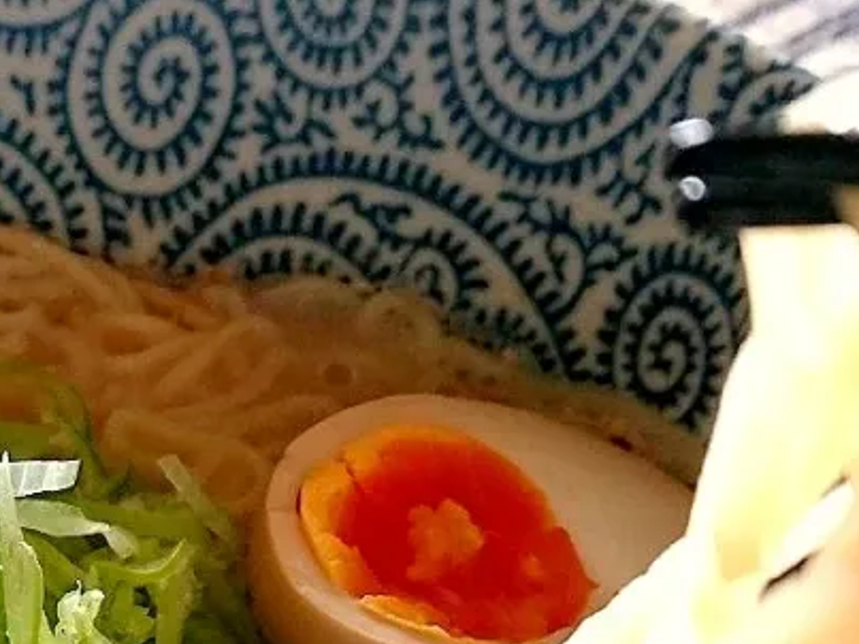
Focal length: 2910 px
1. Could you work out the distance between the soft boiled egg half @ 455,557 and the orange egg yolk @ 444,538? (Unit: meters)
Roughly 0.003m
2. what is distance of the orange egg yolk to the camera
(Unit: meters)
Roughly 0.344m
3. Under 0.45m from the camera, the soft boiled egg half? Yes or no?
Yes
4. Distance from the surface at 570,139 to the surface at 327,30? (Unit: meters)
Roughly 0.033m
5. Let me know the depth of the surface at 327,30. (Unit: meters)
Roughly 0.358m
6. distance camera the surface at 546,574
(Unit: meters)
Roughly 0.341m
